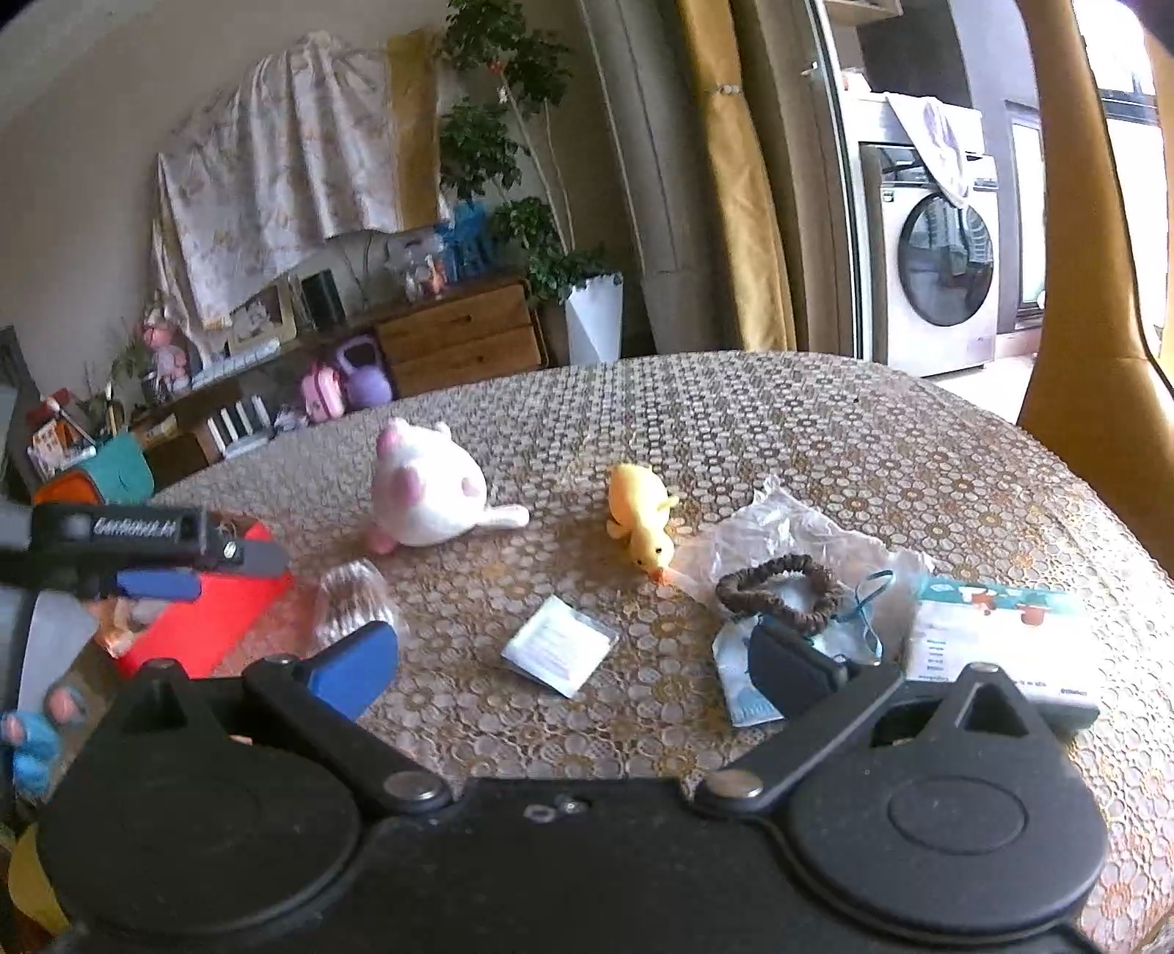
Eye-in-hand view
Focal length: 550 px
Operator: If the camera image were flipped horizontally, on which side of the tissue pack would the small white packet at [562, 646] appear, left or right?
Robot: right
Operator: In a left-to-right scan of the image, is the tissue pack met before or after the midpoint?
Robot: after
Operator: Moving straight from the camera at a steady speed, which of the tissue pack or the small white packet at [562, 646] would be reached later?
Robot: the small white packet
Operator: Assuming the tissue pack and the small white packet at [562, 646] were identical in real size, which would cover more pixels, the tissue pack or the small white packet at [562, 646]?
Robot: the tissue pack
Operator: Suppose a sheet of paper hides the photo's left half. Would most of the washing machine at [940, 265] be hidden?
Robot: no
